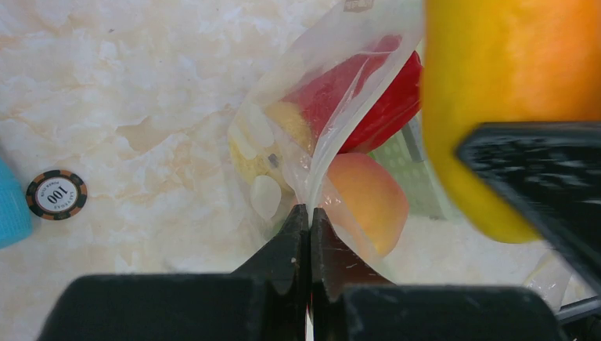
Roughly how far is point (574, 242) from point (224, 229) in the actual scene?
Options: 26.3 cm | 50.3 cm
26.3 cm

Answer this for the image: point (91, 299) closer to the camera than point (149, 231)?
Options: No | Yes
Yes

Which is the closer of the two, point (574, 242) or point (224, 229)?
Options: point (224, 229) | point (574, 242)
point (574, 242)

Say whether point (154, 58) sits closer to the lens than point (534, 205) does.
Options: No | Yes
No

